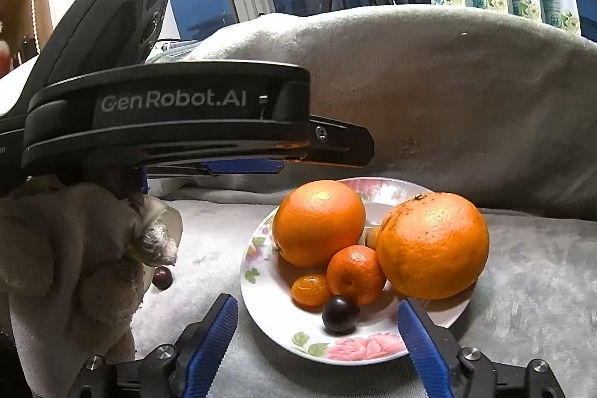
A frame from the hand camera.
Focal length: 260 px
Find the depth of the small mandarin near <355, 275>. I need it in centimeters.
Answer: Depth: 16.3 centimeters.
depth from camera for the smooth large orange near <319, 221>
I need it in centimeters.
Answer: That's 17.9 centimeters.
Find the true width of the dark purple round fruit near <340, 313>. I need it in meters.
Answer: I'd say 0.022 meters.
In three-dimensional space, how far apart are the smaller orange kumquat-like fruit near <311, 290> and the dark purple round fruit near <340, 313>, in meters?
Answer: I'd say 0.034 meters.
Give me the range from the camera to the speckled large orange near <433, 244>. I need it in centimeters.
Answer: About 12.4 centimeters from the camera.
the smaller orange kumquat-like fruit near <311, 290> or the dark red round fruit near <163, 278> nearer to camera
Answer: Should be the smaller orange kumquat-like fruit.
